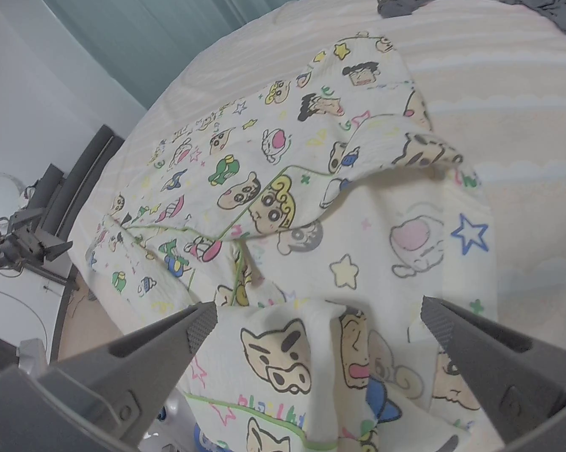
<question>please estimate depth for the surface at [342, 284]
Round it. Reply in plain English.</question>
<answer>Somewhere near 14 cm.</answer>
<question>what is distance of the surface at [289, 120] to the camera
Round it. Reply in plain English.</question>
<answer>Somewhere near 24 cm.</answer>
<question>camera to the surface at [414, 259] distance pls
Round it. Reply in plain English.</question>
<answer>About 12 cm.</answer>
<question>What's the camera's distance to the surface at [225, 265]? Round it. Reply in plain English.</question>
<answer>The surface at [225, 265] sits about 19 cm away.</answer>
<question>If you measured from the camera, would the surface at [454, 297] or the surface at [423, 240] be closer? Reply in plain English.</question>
<answer>The surface at [454, 297] is closer.</answer>
<question>Roughly how far is the surface at [423, 240] from the surface at [289, 120] in the actual scene? Round it. Reply in plain English.</question>
<answer>That's roughly 20 cm.</answer>
<question>Distance of the surface at [290, 182] from the lens? Round it. Reply in plain English.</question>
<answer>About 17 cm from the camera.</answer>
<question>The surface at [290, 182] to the surface at [414, 259], how far? Round it. Reply in plain English.</question>
<answer>Close to 11 cm.</answer>
